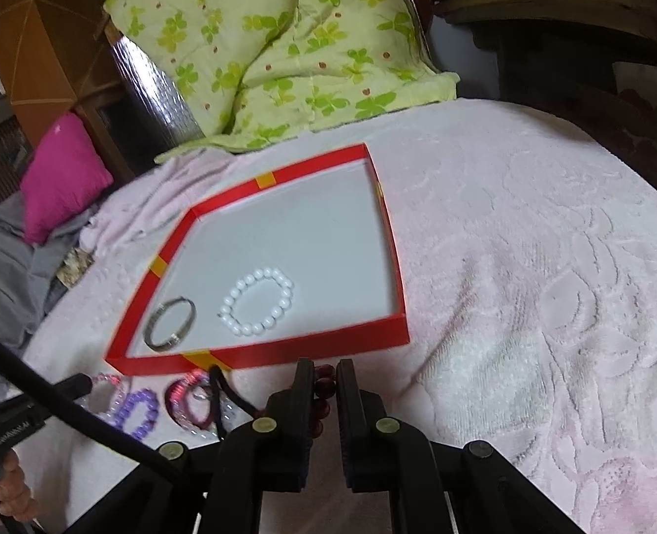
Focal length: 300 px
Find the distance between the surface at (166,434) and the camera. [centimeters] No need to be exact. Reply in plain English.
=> Along the camera's viewing axis, the surface at (166,434) is 18 cm out.
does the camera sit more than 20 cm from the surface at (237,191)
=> yes
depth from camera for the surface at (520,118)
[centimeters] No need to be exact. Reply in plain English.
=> The distance from the camera to the surface at (520,118) is 38 cm.
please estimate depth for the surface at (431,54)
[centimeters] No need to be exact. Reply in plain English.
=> From where the picture was taken, the surface at (431,54) is about 74 cm away.
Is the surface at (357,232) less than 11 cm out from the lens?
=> no
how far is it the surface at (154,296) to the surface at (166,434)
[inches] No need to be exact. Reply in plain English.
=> The distance from the surface at (154,296) to the surface at (166,434) is 7 in.
